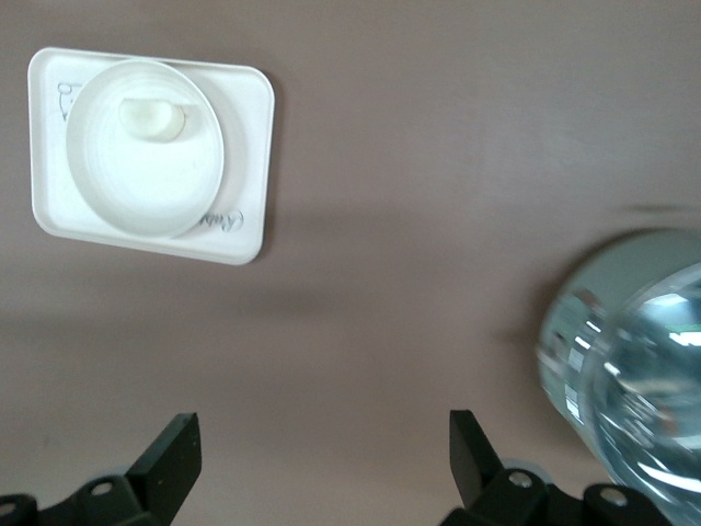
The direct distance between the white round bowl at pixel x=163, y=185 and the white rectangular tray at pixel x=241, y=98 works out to 14.0 cm.
